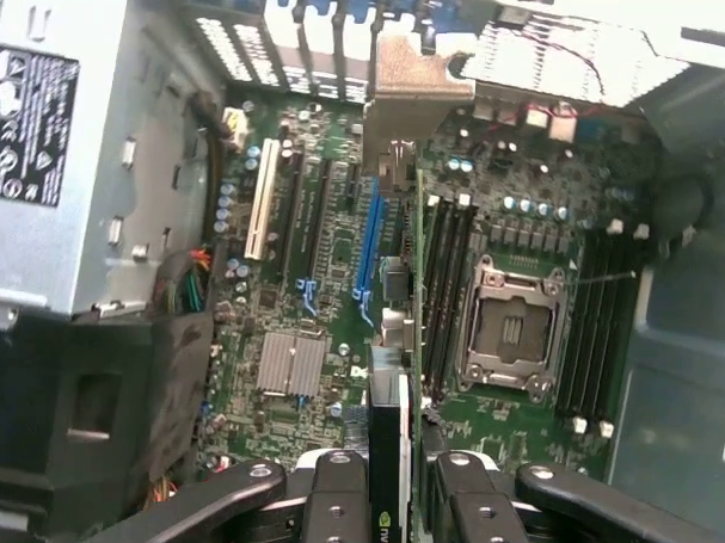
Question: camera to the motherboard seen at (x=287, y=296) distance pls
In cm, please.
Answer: 34.7 cm

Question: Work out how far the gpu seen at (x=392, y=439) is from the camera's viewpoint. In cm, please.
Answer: 12.1 cm

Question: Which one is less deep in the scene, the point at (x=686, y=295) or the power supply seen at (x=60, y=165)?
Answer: the power supply seen at (x=60, y=165)

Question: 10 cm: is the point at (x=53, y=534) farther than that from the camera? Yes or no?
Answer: yes

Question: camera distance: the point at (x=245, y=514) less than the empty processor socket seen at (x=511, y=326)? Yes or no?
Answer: yes

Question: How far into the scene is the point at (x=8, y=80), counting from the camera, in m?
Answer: 0.201 m

